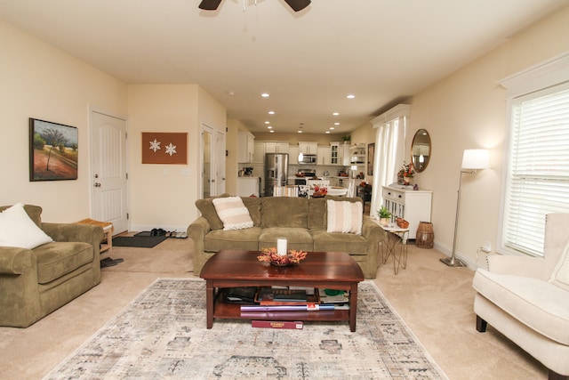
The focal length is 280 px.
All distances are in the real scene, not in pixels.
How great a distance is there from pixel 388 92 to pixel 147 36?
3.95m

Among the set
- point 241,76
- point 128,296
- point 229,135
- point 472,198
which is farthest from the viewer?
point 229,135

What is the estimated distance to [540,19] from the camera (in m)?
2.68

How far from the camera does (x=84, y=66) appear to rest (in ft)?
13.1

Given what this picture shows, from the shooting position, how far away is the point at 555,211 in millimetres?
2559

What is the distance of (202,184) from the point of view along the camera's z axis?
5438 millimetres

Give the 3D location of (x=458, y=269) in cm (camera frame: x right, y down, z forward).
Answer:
(219, 100, 358)

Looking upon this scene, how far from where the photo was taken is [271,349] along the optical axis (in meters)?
1.89

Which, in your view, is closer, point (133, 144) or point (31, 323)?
point (31, 323)

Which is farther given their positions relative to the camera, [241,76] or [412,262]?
[241,76]

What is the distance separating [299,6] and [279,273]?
1.92m

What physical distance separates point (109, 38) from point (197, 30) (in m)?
1.10

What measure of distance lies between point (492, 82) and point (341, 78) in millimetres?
1962

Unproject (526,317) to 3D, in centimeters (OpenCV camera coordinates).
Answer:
(142, 75, 167)

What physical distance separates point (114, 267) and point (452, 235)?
449 centimetres

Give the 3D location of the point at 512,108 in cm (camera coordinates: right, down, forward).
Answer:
(244, -87, 304)

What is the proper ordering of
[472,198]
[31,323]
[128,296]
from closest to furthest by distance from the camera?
[31,323], [128,296], [472,198]

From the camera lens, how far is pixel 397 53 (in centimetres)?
345

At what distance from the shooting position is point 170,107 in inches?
200

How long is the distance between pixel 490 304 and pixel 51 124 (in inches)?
189

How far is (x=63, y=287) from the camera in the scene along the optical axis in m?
2.39

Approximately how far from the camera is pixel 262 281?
80.4 inches

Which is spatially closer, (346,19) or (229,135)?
(346,19)
